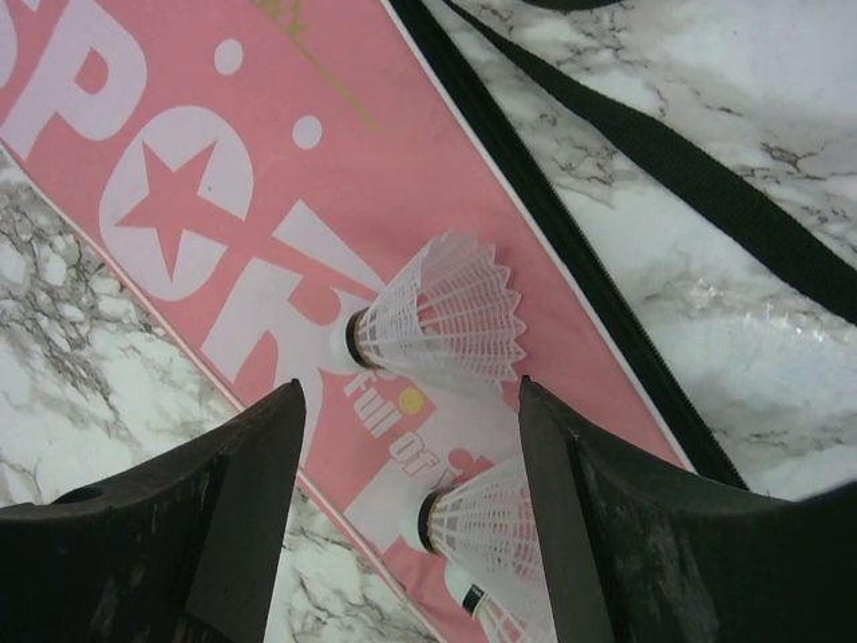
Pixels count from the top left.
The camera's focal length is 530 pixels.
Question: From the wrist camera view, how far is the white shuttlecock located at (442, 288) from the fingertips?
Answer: 8.2 centimeters.

